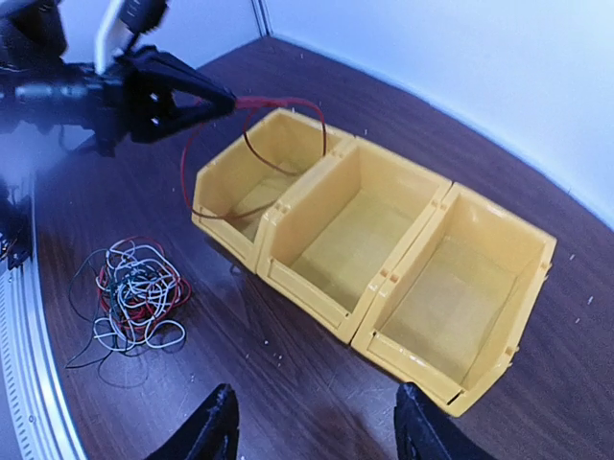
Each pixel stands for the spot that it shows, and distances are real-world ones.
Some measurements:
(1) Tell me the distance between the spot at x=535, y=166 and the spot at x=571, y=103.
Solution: 11.5 cm.
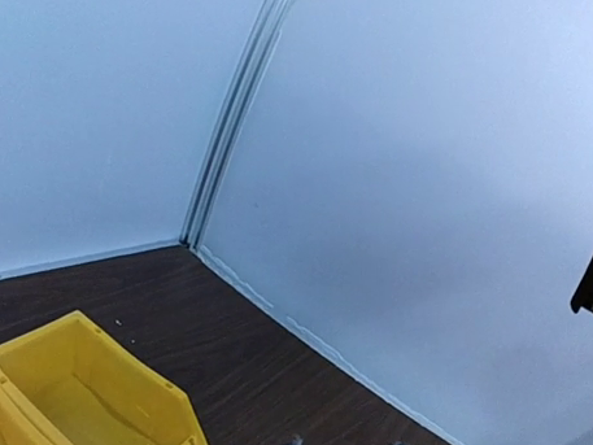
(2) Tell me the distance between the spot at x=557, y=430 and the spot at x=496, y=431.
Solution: 8.9 cm.
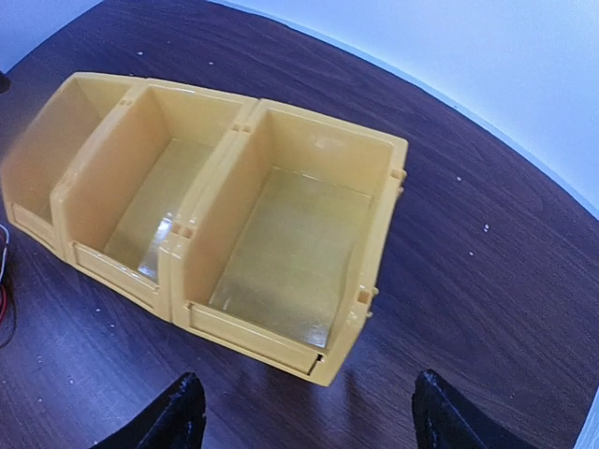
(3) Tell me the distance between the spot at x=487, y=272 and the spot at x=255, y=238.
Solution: 21.4 cm.
